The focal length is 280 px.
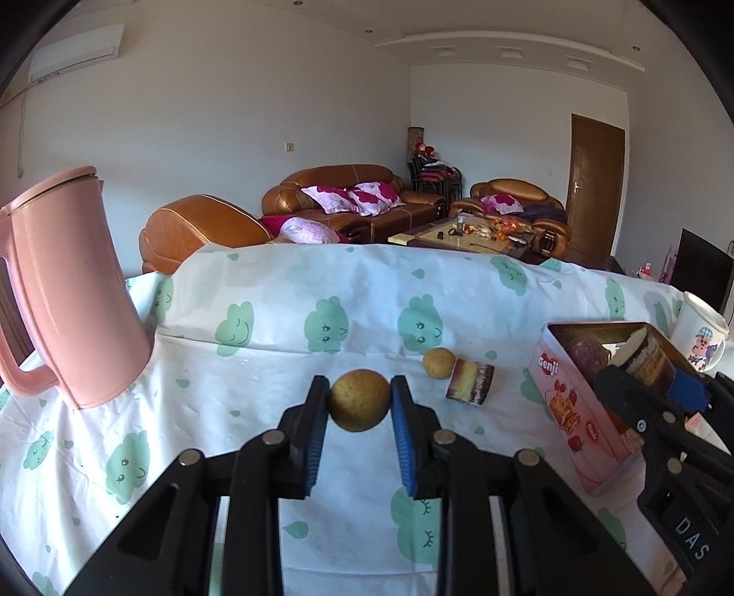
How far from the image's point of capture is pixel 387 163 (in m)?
3.635

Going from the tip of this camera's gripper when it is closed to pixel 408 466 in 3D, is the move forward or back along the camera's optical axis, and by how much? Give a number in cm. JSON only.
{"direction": "back", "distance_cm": 6.2}

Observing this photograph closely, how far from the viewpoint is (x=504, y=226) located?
6.103ft

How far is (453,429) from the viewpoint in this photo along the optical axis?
180 mm

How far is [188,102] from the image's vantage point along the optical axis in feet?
4.678

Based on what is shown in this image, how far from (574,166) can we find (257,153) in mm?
4112

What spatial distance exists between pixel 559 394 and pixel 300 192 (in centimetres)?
249.1

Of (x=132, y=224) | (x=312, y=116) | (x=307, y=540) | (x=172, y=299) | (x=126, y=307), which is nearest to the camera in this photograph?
(x=307, y=540)

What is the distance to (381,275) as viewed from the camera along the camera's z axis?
0.947 feet

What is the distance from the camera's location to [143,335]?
24.5 centimetres

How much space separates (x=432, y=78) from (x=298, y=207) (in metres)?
3.471

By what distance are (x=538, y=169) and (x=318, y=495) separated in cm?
449.8

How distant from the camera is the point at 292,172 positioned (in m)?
2.531

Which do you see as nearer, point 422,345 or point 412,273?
point 422,345

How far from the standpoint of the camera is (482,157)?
3.449 meters

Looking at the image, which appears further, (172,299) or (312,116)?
(312,116)

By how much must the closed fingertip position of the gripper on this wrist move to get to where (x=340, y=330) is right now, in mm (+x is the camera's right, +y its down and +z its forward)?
(-18, -18, 141)

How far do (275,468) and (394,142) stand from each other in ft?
14.569

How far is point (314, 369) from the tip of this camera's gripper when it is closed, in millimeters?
111

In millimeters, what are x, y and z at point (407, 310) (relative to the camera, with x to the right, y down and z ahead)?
(48, -3, 276)

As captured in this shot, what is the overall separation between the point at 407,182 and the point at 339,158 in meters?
1.359

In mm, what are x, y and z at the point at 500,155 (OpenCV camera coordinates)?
(2089, -2348, 3286)

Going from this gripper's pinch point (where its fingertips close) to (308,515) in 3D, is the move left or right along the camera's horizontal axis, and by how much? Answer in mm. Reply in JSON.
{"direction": "left", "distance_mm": 28}

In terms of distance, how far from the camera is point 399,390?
0.330 feet

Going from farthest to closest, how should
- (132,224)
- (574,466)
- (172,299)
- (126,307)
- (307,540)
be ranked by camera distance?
(132,224) → (172,299) → (126,307) → (574,466) → (307,540)

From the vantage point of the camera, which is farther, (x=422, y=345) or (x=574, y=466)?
(x=422, y=345)

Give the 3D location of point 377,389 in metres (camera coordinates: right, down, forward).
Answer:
(0.007, 0.030, 0.107)
